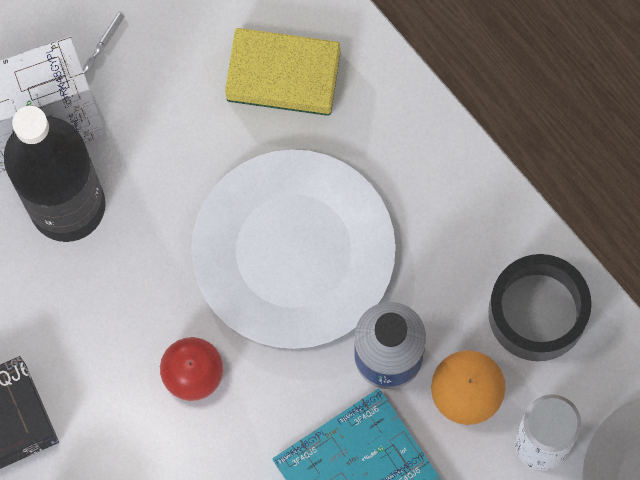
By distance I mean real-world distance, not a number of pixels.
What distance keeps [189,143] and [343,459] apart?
1.158 feet

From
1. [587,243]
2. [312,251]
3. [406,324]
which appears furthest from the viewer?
[587,243]

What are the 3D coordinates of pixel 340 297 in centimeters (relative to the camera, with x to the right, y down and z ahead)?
(2.0, 5.6, 246.8)

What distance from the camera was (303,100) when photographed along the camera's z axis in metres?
2.488

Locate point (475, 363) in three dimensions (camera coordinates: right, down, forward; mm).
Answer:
(147, 117, 2398)

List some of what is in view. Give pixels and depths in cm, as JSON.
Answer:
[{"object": "bottle", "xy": [389, 345], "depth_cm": 233.2}]

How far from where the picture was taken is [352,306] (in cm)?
246.2

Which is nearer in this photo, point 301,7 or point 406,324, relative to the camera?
point 406,324

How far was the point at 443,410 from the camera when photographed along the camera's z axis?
2.407 meters

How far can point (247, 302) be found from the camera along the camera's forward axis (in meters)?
2.467

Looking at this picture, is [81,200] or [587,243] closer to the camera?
[81,200]

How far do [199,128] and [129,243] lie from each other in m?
0.135

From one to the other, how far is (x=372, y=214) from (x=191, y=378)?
246mm

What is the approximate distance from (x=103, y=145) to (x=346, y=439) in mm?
383

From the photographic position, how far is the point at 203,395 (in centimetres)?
242.0

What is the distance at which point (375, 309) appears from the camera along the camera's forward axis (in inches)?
93.30

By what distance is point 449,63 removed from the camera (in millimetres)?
3216

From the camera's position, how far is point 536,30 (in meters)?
3.225
